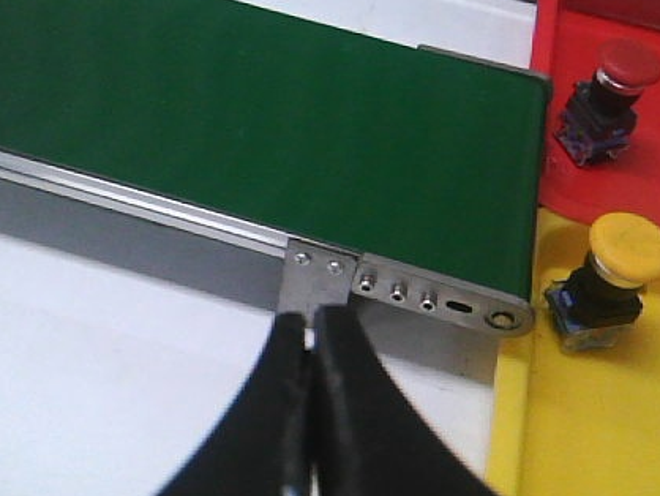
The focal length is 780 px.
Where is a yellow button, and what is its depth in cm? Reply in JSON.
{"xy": [632, 248], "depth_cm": 35.3}
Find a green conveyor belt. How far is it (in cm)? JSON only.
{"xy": [311, 130], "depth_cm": 39.3}
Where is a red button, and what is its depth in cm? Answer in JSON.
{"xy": [632, 65], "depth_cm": 44.0}
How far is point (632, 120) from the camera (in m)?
0.466
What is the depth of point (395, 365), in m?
0.387
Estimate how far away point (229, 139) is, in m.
0.382
